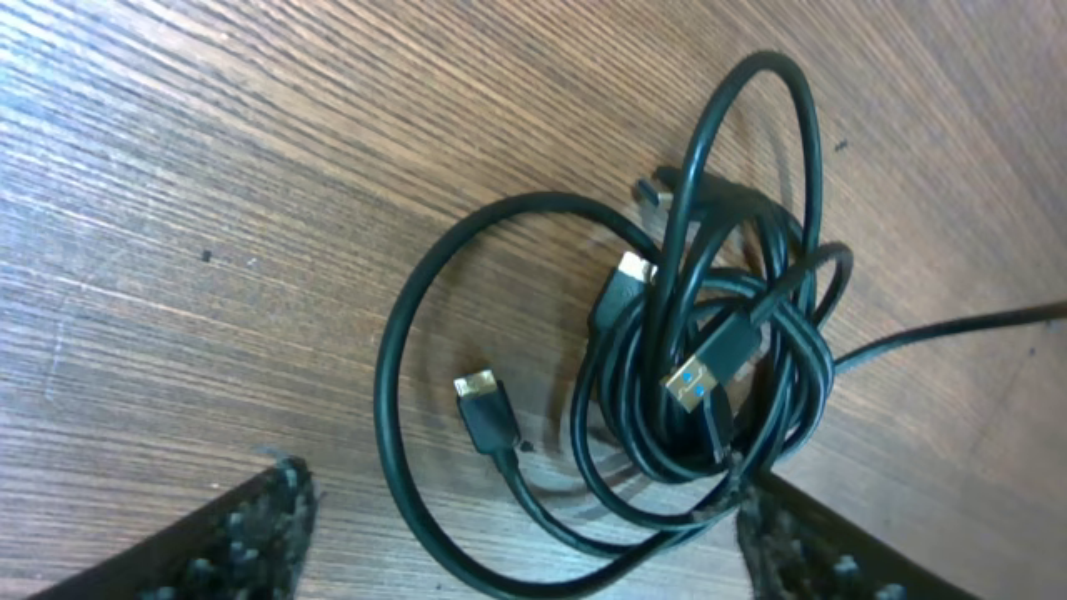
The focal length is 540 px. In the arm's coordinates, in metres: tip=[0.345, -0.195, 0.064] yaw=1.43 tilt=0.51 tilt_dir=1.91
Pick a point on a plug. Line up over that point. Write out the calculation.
Plug: pixel (484, 400)
Where the gripper would land: (419, 360)
Error right in the picture: about 0.017 m
Error up in the picture: about -0.011 m
Picture right, in the arm's axes = (cos(yaw), sin(yaw)) = (cos(1.43), sin(1.43)) = (0.140, 0.990)
Picture up, in the arm's axes = (-sin(yaw), cos(yaw)) = (-0.990, 0.140)
Move = error right * picture right + error up * picture up = 0.017 * (0.140, 0.990) + (-0.011) * (-0.990, 0.140) = (0.013, 0.015) m
New position = tip + move = (0.345, -0.195) + (0.013, 0.015) = (0.358, -0.180) m
Distance to move = sqrt(0.013^2 + 0.015^2) = 0.01985 m
Lined up before the move (within 0.02 m)? 0.01985 < 0.02, so yes
